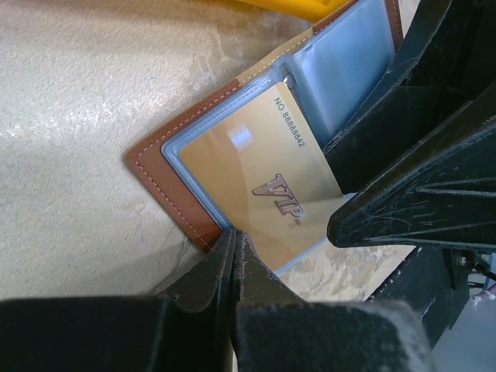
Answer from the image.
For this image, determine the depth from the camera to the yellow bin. ~138mm
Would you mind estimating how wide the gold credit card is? ~52mm
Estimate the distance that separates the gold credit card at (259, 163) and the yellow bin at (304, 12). ~74mm
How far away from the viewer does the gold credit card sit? ~132mm
